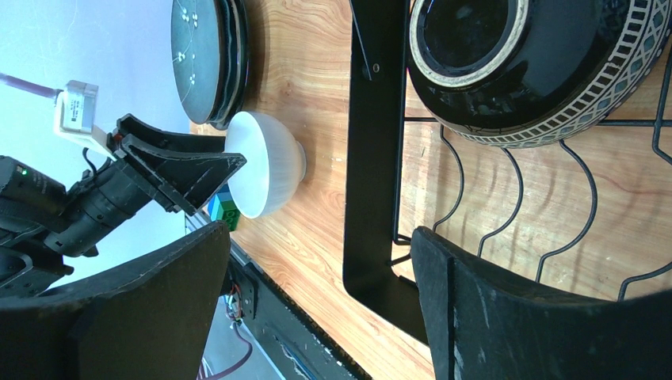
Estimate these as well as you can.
the white bowl at (x=265, y=182) separation from fingertips: 24.0 cm
